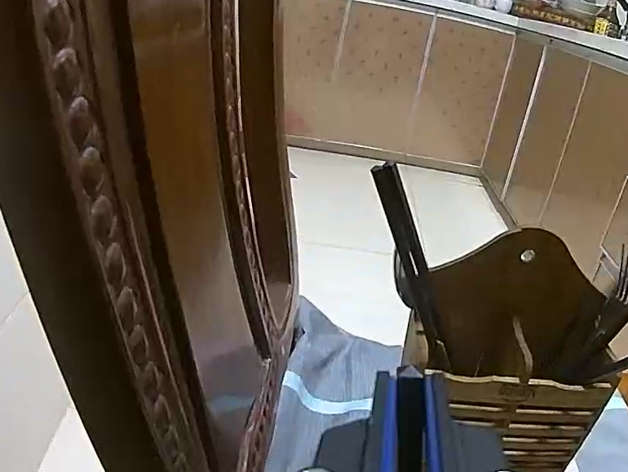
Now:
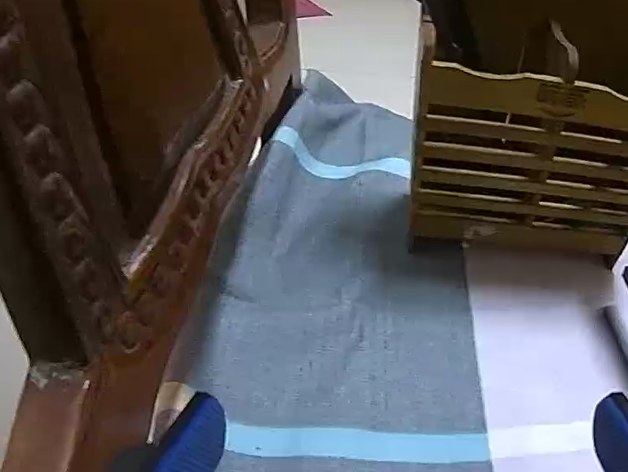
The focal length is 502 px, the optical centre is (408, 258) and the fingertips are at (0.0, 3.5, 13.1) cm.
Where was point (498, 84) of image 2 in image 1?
[471, 385]
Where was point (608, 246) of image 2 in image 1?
out of view
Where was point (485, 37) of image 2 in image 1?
[461, 334]
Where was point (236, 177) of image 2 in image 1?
[269, 438]
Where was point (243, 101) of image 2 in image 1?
[270, 376]
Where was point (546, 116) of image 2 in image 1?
[504, 402]
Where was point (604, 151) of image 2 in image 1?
[547, 419]
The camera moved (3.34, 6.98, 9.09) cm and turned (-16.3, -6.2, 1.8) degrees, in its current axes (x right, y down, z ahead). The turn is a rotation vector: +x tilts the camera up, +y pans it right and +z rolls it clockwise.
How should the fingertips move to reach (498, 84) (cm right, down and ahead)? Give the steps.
Match in image 1: (471, 385)
Lens distortion: too large to triangulate
Depth ≈ 21.9 cm
Right of the camera ≈ 4.2 cm
Down from the camera ≈ -8.0 cm
From the fingertips = (right, down, depth) - fingertips = (4.2, -8.0, 21.9) - (0.0, 3.5, 13.1) = (4.2, -11.5, 8.8) cm
Is that point where the fingertips would close? no
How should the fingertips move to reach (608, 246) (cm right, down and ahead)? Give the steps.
Match in image 1: out of view, so can't triangulate
Depth ≈ 29.5 cm
Right of the camera ≈ 12.5 cm
Down from the camera ≈ -0.8 cm
From the fingertips = (right, down, depth) - fingertips = (12.5, -0.8, 29.5) - (0.0, 3.5, 13.1) = (12.5, -4.3, 16.4) cm
Is that point where the fingertips would close? no
